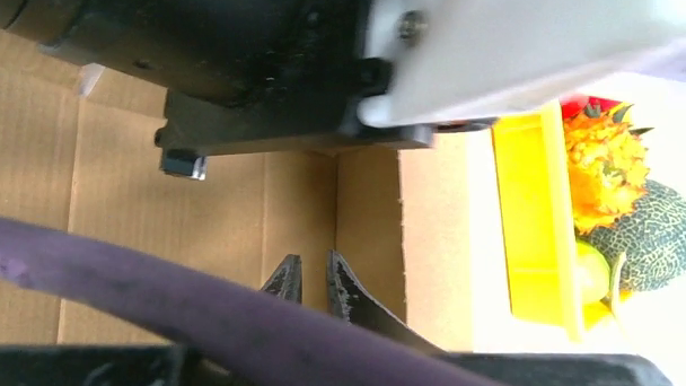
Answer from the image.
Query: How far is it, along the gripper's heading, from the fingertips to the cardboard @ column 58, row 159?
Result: Around 4.1 cm to go.
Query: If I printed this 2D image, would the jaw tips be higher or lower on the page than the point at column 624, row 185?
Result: The jaw tips are lower in the 2D image.
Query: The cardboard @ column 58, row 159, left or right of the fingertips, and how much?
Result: 9.9 cm to the left.
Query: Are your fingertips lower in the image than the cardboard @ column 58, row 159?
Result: Yes.
